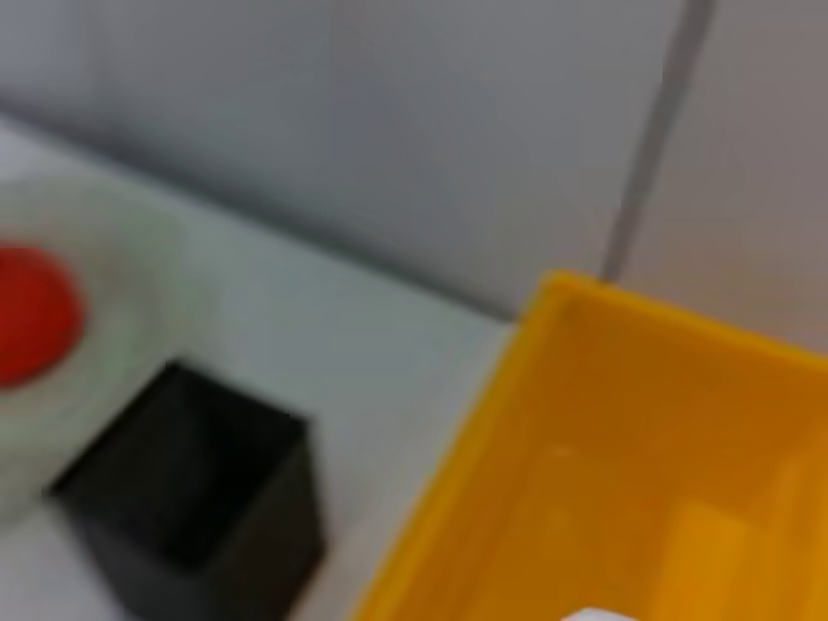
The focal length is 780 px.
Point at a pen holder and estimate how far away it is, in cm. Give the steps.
Position in the image: (194, 505)
Edges: (115, 419), (299, 595)
Apparent size = √((299 − 115)² + (595 − 419)²) = 255 px
Physical size ≈ 11.9 cm
Depth = focal length × physical size / apparent size = 780 × 11.9 / 255 = 36.4 cm
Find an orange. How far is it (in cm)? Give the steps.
Position in the image: (32, 317)
Edges: (42, 250), (42, 373)
Apparent size = 373 − 250 = 123 px
Physical size ≈ 6.8 cm
Depth = focal length × physical size / apparent size = 780 × 6.8 / 123 = 43.1 cm
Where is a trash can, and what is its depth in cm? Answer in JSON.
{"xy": [646, 479], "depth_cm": 41.2}
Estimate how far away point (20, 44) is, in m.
0.594
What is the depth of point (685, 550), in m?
0.385
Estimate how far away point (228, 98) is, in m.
0.521
